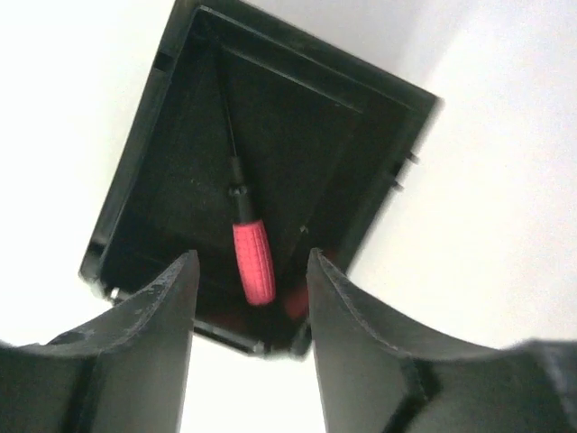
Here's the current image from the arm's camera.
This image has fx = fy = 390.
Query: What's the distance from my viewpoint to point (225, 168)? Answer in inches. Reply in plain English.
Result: 9.5 inches.
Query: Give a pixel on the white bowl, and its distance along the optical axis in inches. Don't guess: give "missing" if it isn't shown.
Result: missing
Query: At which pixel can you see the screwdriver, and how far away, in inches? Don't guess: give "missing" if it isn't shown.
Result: (252, 257), 9.5 inches
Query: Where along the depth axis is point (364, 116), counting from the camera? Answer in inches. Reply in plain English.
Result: It's about 9.3 inches away.
